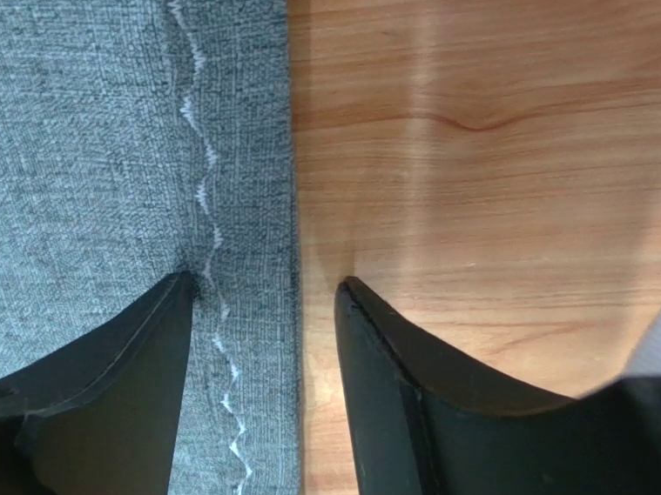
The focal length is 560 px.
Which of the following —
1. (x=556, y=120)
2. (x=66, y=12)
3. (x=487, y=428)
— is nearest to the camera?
(x=487, y=428)

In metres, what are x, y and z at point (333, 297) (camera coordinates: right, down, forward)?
(0.000, 0.013, 0.156)

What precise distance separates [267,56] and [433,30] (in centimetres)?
3.5

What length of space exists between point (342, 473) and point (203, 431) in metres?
0.051

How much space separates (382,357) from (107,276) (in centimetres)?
8.6

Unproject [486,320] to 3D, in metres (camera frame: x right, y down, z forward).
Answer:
(0.042, 0.020, 0.162)

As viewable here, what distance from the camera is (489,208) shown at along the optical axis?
0.470ft

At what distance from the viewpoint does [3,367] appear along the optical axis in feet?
0.526

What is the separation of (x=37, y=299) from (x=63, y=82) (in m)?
0.063

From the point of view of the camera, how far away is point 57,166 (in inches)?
5.05

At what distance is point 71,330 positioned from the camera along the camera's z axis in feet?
0.506

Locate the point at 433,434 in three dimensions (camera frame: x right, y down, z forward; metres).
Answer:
(0.011, 0.021, 0.064)

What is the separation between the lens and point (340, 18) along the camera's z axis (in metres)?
0.118

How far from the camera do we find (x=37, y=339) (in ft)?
0.510

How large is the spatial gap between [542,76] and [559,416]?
0.102 meters

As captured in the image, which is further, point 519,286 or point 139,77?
point 519,286

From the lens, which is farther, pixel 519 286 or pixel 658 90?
pixel 519 286

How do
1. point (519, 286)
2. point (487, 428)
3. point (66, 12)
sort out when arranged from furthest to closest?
point (519, 286) → point (66, 12) → point (487, 428)

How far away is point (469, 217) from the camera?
5.69 inches

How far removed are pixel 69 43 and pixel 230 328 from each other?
0.083 meters

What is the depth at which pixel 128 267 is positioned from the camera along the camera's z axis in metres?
0.144

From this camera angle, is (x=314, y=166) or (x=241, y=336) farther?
(x=241, y=336)

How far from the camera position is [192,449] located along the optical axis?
181 millimetres
